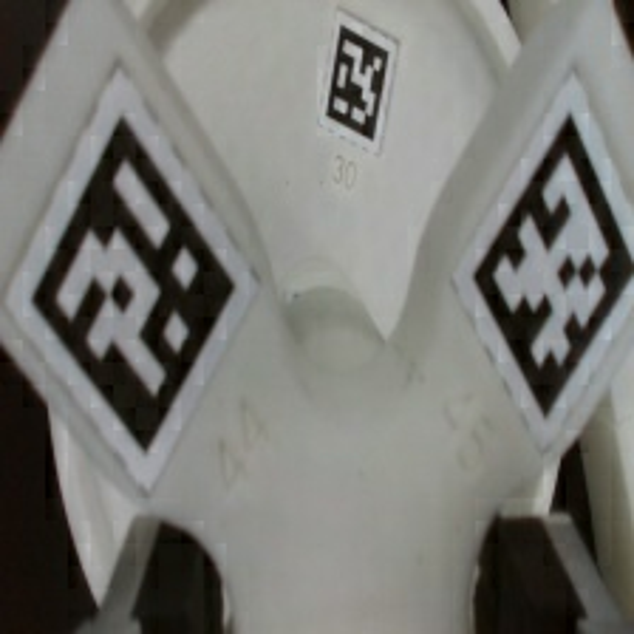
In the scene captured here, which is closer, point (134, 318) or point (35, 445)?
point (134, 318)

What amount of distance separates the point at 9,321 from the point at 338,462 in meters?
0.047

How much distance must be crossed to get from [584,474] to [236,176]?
16.6 centimetres

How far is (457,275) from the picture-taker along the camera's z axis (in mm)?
63

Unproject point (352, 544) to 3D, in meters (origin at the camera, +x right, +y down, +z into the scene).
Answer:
(0.005, 0.021, 0.072)

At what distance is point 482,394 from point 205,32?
0.144 meters

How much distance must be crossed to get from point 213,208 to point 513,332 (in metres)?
0.044

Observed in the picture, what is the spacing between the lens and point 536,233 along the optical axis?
6.3 cm

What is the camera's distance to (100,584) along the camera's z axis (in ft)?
0.581

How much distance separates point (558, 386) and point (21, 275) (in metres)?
0.076

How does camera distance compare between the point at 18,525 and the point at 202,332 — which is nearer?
the point at 202,332

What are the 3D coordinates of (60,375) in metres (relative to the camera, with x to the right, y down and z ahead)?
(-0.036, 0.005, 0.062)

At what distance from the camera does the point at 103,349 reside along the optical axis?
0.204 feet

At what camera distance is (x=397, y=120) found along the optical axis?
0.181 m

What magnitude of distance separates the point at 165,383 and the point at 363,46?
136 mm

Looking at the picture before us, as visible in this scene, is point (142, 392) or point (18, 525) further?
point (18, 525)

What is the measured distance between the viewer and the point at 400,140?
181 millimetres

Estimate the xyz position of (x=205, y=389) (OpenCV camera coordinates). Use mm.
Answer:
(-17, 6, 65)

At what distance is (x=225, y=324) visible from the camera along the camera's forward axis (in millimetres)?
63

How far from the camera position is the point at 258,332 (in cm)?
6.5

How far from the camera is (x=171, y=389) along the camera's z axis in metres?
0.064
